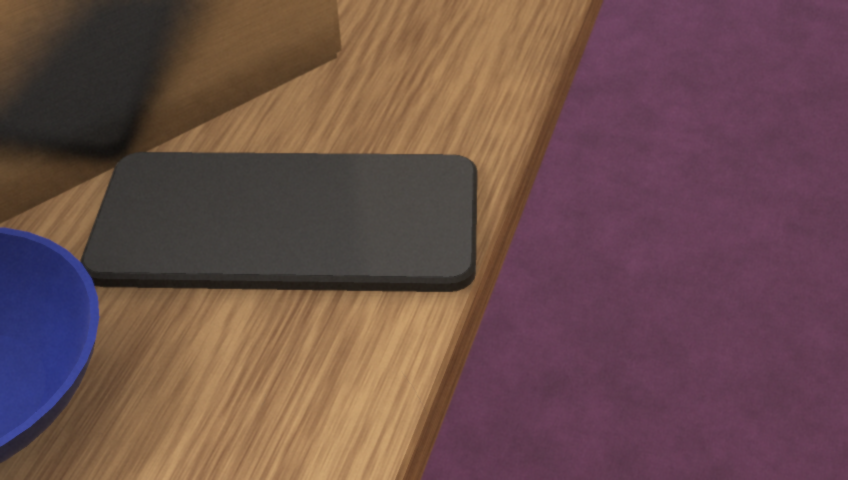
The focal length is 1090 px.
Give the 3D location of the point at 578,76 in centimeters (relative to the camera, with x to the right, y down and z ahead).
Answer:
(25.8, -27.3, 182.3)

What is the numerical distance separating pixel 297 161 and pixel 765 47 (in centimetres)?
155.8

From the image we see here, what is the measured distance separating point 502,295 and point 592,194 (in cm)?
24.4

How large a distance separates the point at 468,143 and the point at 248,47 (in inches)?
4.36

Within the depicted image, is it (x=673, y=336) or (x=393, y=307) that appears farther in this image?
(x=673, y=336)

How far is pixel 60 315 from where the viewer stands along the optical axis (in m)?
0.407

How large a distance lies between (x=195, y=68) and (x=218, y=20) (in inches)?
0.95

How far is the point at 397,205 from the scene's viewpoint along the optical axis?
45.5 centimetres

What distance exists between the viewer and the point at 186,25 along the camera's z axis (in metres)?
0.473

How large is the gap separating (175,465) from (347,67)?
23.4cm

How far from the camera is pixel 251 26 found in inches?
19.57

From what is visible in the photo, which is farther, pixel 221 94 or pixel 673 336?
pixel 673 336

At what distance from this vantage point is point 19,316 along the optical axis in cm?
41.6

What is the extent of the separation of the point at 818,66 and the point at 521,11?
4.613 ft

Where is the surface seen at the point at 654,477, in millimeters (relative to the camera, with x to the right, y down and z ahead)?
(269, 277, 1273)

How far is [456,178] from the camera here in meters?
0.466

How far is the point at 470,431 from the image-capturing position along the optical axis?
1325mm

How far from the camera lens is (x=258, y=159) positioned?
1.568 feet

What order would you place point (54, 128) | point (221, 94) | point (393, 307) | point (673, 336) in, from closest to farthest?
1. point (393, 307)
2. point (54, 128)
3. point (221, 94)
4. point (673, 336)

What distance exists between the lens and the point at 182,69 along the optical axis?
0.484 metres

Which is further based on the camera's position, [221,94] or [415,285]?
[221,94]

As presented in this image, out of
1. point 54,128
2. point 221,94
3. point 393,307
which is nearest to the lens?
point 393,307

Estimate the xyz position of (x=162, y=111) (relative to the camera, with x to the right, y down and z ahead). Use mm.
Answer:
(-117, -58, 490)
